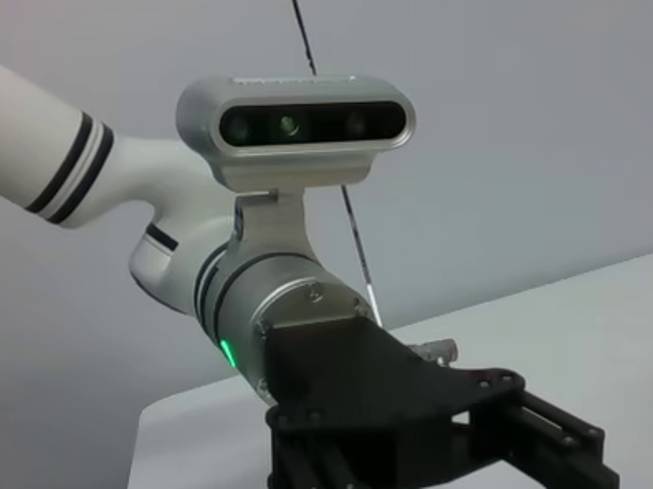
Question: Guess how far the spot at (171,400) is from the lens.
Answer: 845mm.

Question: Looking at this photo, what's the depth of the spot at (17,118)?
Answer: 510mm.

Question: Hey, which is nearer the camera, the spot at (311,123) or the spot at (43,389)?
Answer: The spot at (311,123).

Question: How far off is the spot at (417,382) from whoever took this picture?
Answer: 350mm.

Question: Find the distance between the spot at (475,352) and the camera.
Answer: 764mm.

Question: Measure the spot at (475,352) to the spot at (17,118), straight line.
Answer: 395mm.

